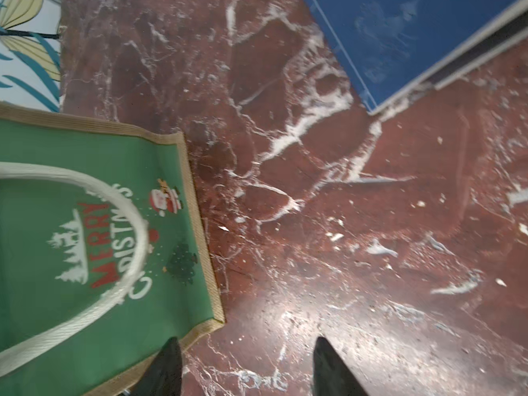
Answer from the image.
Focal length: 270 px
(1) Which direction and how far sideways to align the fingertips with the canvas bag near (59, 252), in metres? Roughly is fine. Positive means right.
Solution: -0.16
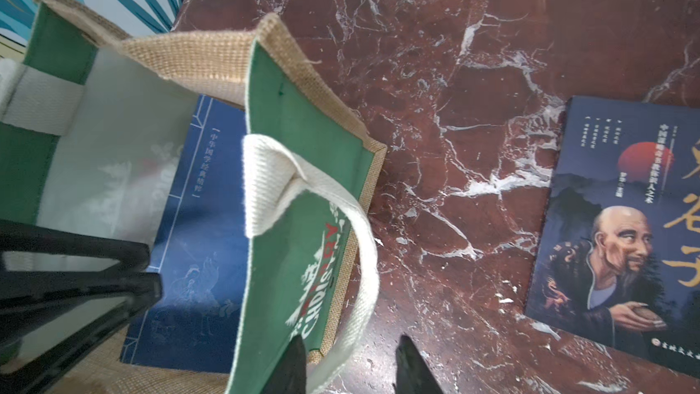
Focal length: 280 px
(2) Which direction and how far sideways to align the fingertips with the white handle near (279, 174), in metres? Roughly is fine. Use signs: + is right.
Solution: -0.03
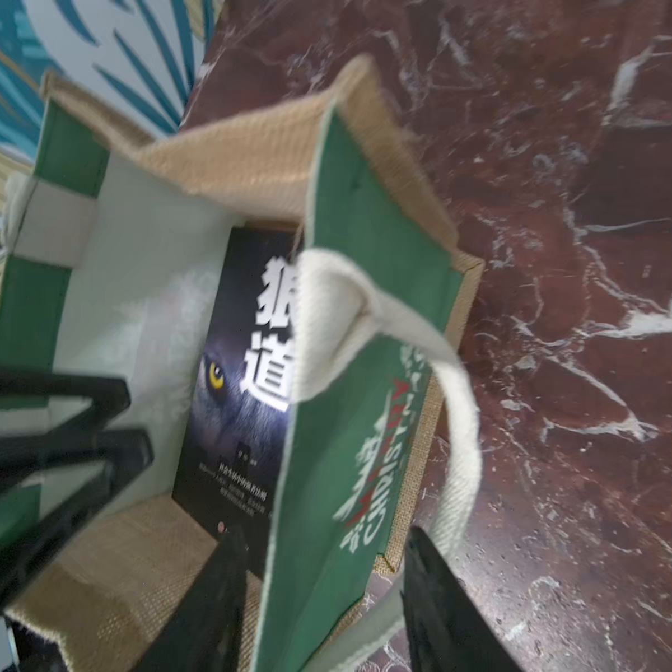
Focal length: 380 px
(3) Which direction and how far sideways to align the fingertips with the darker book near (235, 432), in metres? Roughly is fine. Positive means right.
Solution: -0.06
